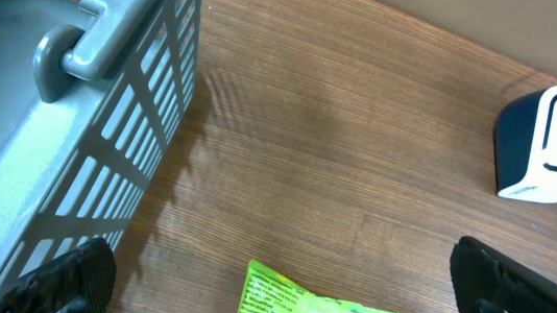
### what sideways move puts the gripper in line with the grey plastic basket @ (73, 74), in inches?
That's 2.9 in left.

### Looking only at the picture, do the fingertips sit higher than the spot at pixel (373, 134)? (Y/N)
N.

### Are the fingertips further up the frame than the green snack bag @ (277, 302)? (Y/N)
Y.

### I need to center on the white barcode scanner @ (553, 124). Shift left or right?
Right!

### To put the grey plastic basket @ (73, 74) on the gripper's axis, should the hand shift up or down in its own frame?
To aim directly at the grey plastic basket @ (73, 74), the end effector must shift, in its own frame, up.

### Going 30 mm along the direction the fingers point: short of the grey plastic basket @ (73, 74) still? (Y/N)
Y

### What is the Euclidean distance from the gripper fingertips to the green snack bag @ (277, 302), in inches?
approx 9.6 in

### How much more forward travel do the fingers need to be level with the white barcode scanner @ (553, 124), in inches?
10.1 in along the approach axis.

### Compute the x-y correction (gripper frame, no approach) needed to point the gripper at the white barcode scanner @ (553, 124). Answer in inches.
Move the gripper 11.2 in right and 2.9 in down.

